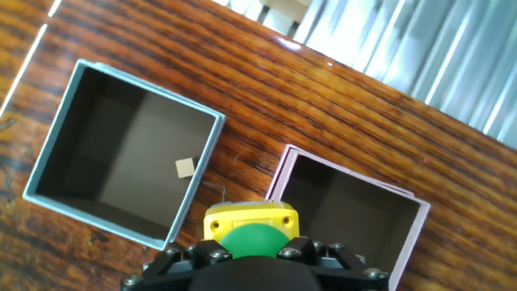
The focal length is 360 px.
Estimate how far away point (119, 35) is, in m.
0.426
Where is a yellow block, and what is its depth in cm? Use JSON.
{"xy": [216, 222], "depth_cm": 18.0}
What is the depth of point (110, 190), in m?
0.419
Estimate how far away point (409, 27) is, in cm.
43.6
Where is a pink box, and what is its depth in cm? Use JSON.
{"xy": [359, 212], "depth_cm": 42.6}
